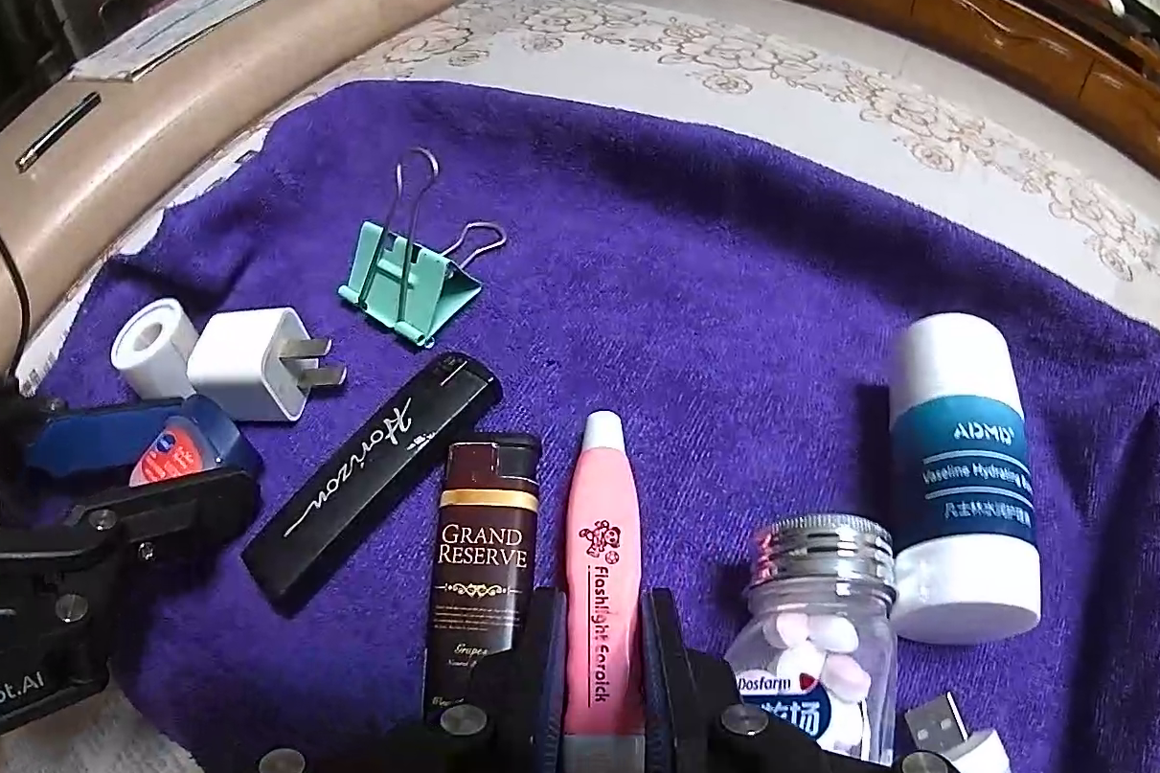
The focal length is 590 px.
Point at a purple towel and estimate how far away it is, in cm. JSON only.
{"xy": [694, 281], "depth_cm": 17.5}
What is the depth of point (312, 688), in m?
0.12
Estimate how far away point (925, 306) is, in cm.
16.2
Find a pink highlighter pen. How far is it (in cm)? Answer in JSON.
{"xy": [603, 683], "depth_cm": 11.0}
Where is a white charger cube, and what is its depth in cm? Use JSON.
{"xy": [242, 368], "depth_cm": 13.2}
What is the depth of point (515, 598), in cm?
12.0
